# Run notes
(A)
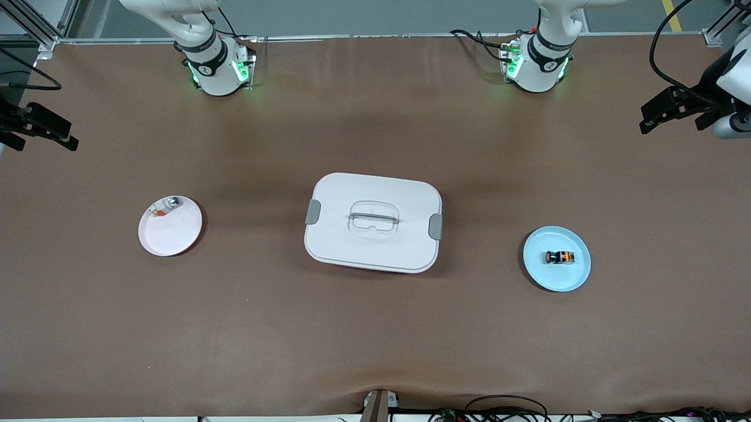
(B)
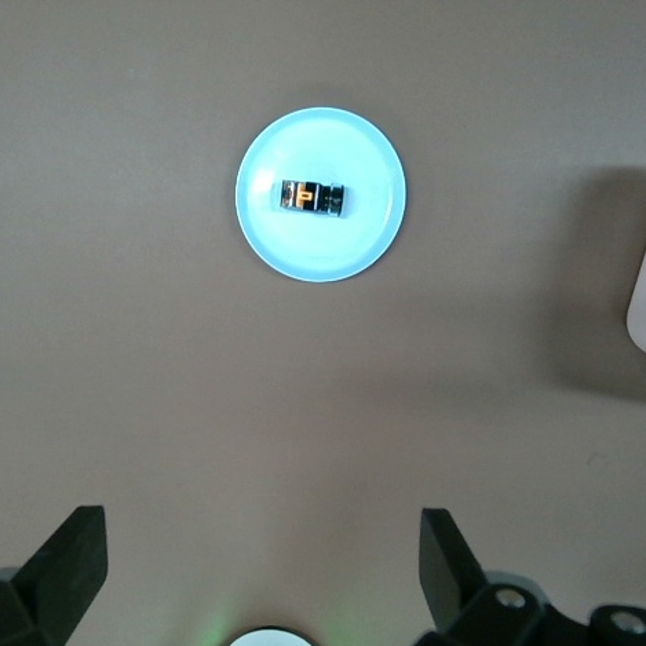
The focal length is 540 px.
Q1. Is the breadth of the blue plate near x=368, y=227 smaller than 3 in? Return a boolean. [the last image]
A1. false

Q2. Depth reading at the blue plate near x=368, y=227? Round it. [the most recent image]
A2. 23 in

